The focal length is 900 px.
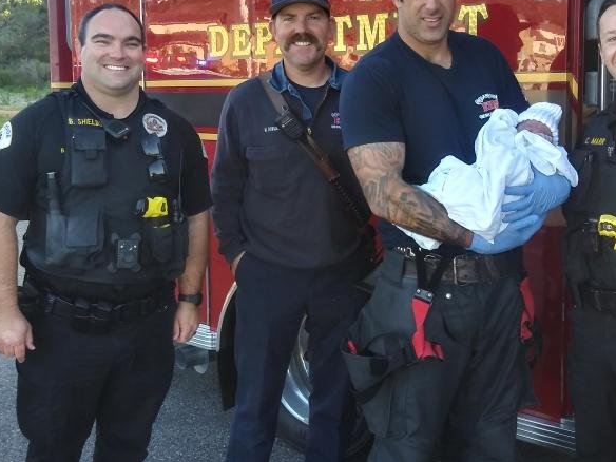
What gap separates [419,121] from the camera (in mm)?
2343

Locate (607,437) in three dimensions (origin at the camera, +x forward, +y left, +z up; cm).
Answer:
(236, -79, -54)

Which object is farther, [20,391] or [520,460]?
[520,460]

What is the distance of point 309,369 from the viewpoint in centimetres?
340

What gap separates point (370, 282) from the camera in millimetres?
2929

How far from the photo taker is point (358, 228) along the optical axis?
294 cm

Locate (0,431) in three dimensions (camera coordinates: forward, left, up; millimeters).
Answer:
(4134, 1362, -890)

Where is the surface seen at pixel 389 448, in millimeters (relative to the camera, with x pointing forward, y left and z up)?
(2469, -223, -590)

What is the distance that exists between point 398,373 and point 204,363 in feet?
4.10

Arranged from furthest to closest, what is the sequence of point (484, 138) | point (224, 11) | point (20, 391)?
point (224, 11)
point (20, 391)
point (484, 138)

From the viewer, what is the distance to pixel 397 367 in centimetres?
237

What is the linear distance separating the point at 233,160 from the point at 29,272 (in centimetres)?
72

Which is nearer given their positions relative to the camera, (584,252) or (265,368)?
(584,252)

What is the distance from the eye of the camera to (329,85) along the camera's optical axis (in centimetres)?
289

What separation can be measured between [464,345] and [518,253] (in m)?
0.29

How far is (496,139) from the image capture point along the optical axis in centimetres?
217

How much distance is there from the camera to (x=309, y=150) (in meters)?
2.83

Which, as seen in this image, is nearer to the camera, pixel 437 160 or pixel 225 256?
pixel 437 160

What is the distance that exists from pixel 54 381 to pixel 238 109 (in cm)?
100

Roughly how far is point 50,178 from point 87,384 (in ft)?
2.02

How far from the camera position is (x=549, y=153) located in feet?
7.11

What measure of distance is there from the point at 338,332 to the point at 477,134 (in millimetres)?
890

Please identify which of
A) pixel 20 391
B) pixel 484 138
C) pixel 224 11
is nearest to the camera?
pixel 484 138
